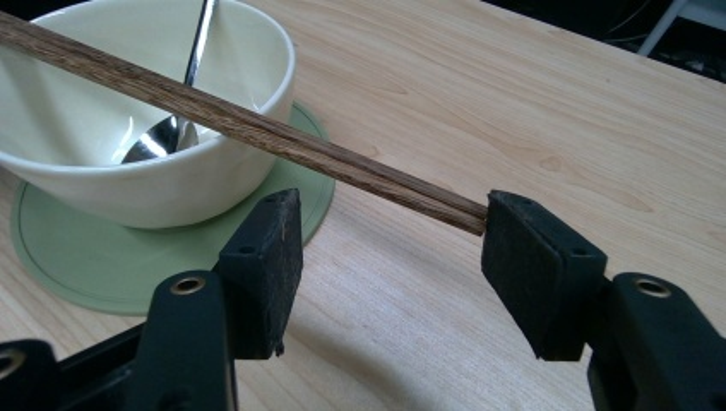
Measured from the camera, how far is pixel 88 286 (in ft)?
0.513

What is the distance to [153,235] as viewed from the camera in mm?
172

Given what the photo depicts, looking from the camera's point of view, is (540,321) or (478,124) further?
(478,124)

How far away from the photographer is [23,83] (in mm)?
155

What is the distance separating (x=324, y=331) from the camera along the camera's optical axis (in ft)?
0.509

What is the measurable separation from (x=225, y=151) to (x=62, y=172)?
1.83 inches

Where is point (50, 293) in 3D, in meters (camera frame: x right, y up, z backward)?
(-0.133, -0.038, -0.158)

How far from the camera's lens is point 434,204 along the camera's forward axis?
0.100 metres

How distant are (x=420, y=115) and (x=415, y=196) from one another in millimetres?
157

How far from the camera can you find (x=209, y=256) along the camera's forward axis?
0.168 metres

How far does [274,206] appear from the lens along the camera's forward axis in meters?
0.092

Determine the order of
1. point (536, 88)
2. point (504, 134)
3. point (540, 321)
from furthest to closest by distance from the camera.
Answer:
point (536, 88) → point (504, 134) → point (540, 321)

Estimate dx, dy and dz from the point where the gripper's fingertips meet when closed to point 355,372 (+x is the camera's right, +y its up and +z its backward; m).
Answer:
(-0.012, -0.059, -0.034)

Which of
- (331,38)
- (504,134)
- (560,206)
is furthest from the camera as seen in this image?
(331,38)

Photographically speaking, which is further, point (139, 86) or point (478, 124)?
point (478, 124)

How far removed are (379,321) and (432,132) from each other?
12.7 cm

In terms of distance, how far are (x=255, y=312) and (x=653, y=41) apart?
5.729 ft

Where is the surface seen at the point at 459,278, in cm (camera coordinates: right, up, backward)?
(4.5, -3.4, -17.3)

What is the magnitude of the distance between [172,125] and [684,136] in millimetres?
316

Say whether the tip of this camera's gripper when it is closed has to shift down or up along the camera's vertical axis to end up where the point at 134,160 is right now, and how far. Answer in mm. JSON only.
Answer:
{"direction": "up", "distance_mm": 27}

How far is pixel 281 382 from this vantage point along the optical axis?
0.466 feet

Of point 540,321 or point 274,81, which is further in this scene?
point 274,81

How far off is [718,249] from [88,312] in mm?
303

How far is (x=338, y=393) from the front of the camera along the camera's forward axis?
141 mm

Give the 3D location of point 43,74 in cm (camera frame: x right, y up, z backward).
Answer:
(-14.0, 5.8, -16.3)

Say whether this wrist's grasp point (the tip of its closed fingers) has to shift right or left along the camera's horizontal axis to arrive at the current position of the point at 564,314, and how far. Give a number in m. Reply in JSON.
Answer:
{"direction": "right", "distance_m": 0.031}

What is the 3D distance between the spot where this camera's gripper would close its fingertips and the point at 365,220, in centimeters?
7.9
